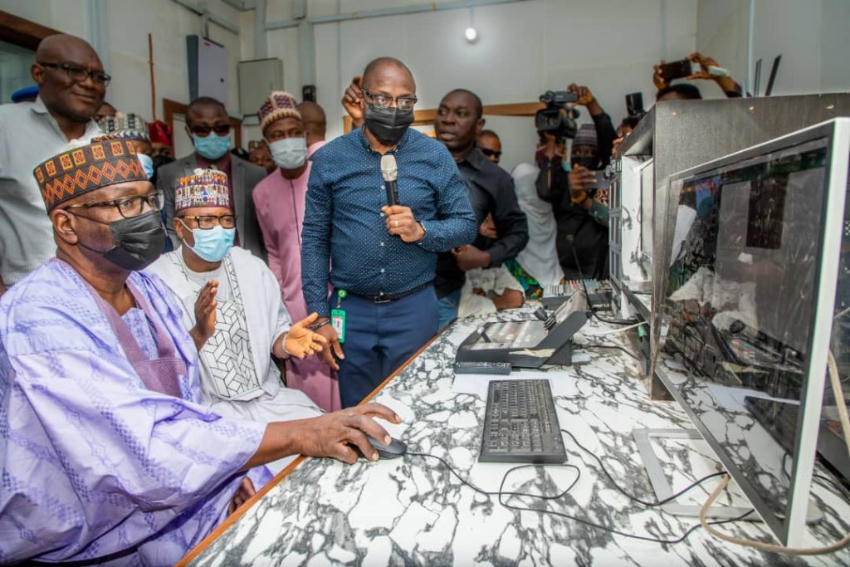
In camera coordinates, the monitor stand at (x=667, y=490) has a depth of 0.892 m.
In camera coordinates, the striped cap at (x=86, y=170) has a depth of 1.104 m.
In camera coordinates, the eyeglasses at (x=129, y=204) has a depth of 1.143 m.
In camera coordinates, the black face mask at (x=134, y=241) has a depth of 1.128 m.
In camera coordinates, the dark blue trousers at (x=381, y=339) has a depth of 1.778 m.
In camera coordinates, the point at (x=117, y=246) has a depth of 1.117 m.
